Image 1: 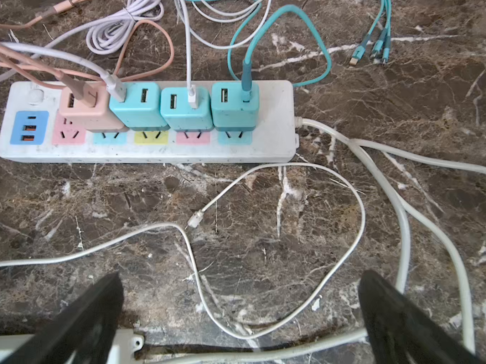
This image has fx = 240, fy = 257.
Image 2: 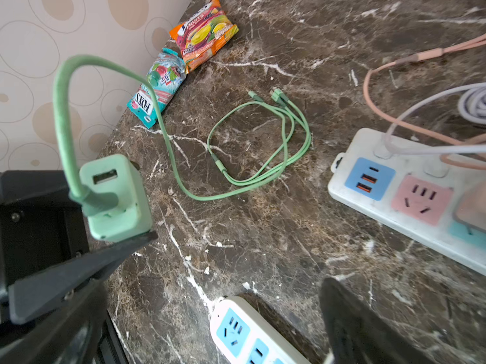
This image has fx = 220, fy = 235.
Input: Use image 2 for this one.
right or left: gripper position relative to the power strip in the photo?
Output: Left.
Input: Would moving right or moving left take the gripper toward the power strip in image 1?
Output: Left.
